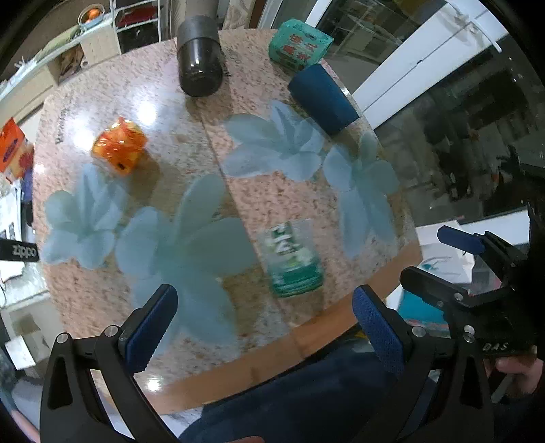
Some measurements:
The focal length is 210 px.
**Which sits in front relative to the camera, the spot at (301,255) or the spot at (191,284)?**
It looks like the spot at (301,255) is nearer.

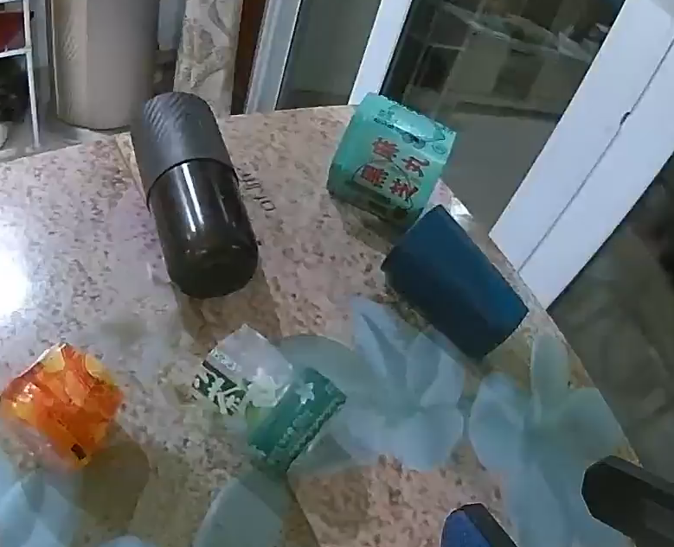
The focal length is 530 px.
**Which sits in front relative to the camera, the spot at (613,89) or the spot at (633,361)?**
It looks like the spot at (613,89) is nearer.

